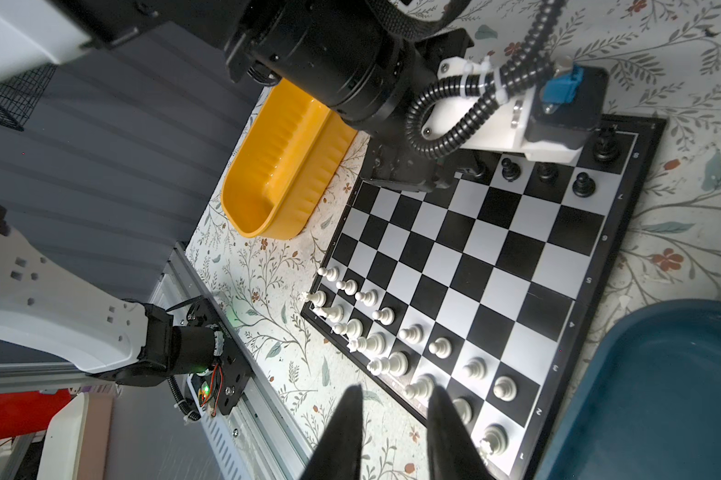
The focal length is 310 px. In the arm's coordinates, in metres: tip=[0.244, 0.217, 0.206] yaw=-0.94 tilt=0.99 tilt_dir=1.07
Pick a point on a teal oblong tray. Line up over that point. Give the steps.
Teal oblong tray: at (686, 412)
Where the gripper would land: (520, 377)
Error right in the picture ≈ 0.094 m
Error up in the picture ≈ -0.018 m
Picture right, in the arm's axes = (cos(yaw), sin(yaw)) = (cos(-0.94), sin(-0.94)) = (0.590, -0.808)
Picture up, in the arm's axes = (-sin(yaw), cos(yaw)) = (0.808, 0.590)
Move = error right × picture right + error up × picture up = 0.094 × (0.590, -0.808) + (-0.018) × (0.808, 0.590) = (0.041, -0.087) m
Goal = tip + move = (0.244, 0.217) + (0.041, -0.087) = (0.285, 0.130) m
Length of the move = √(0.041² + (-0.087)²) = 0.096 m
Lined up already (within 0.02 m)? 0.096 ≥ 0.02, so no
